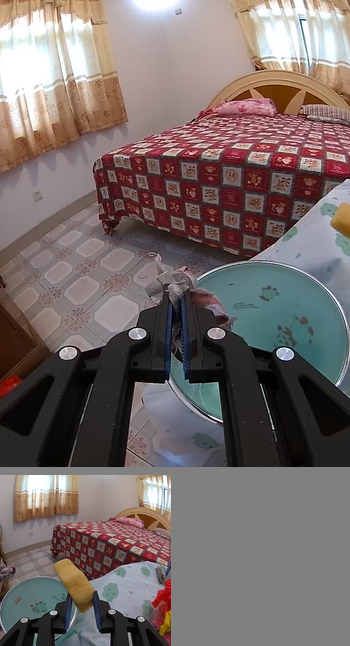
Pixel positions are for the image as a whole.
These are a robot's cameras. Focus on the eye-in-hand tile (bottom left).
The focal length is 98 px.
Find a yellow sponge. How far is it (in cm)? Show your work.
Location: (73, 582)
Opposite edges: (66, 590), (86, 577)
Size in pixels = sqrt((86 - 66)^2 + (590 - 577)^2) = 24 px
Physical size ≈ 3.0 cm
Depth = focal length * physical size / size in pixels = 98 * 3.0 / 24 = 12.2 cm
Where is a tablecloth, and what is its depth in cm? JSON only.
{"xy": [122, 586], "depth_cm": 26.9}
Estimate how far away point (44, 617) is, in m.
0.07
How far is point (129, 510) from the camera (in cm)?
204.8
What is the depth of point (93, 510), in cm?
253.8
